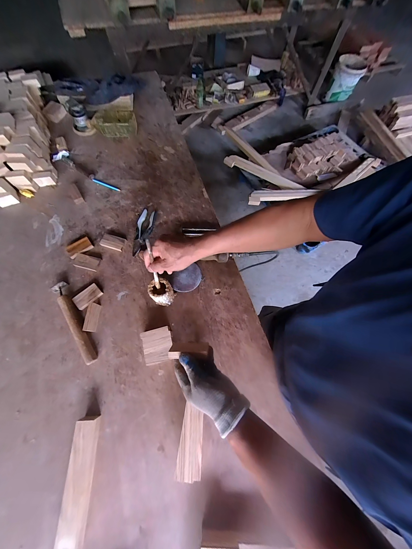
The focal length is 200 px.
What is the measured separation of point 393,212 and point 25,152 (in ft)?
3.457

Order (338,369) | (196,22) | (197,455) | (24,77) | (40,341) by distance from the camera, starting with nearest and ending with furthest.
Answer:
(338,369), (197,455), (40,341), (24,77), (196,22)

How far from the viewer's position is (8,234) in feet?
2.285

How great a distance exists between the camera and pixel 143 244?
0.705 meters

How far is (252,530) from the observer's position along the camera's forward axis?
451mm

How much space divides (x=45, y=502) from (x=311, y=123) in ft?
9.823

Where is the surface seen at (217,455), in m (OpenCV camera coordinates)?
(0.030, 0.473, 0.514)

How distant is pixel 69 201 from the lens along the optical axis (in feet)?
2.497

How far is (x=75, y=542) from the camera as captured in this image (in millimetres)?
419

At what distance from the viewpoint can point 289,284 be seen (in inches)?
56.43

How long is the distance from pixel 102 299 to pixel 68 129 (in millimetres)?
819

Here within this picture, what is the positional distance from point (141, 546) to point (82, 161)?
3.981 ft

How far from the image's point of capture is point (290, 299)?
141.5 cm

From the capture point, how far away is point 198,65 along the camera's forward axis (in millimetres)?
1979

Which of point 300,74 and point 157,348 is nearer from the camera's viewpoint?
point 157,348

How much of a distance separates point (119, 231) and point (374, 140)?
219.1 centimetres

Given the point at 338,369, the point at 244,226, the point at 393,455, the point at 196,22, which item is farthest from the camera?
the point at 196,22

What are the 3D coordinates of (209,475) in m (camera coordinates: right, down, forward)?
(0.010, 0.511, 0.500)

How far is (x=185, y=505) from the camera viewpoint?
18.74 inches

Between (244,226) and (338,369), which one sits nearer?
(338,369)

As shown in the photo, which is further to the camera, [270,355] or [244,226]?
[270,355]

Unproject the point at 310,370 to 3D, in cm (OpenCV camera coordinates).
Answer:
(15.9, 14.7, 30.1)

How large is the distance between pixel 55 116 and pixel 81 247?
70.1 cm
